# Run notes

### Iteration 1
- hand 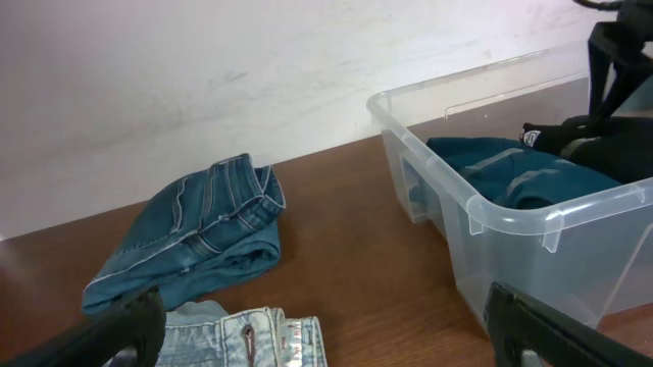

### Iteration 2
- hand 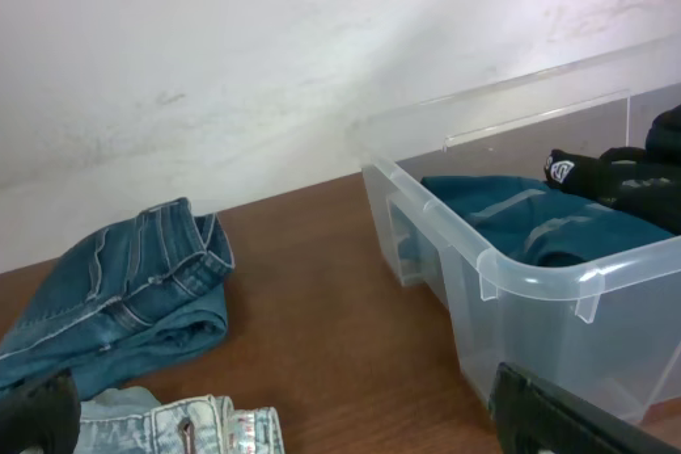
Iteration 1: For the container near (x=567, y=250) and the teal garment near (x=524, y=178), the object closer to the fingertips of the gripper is the container.
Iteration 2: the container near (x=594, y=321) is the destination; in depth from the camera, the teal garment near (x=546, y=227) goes closer
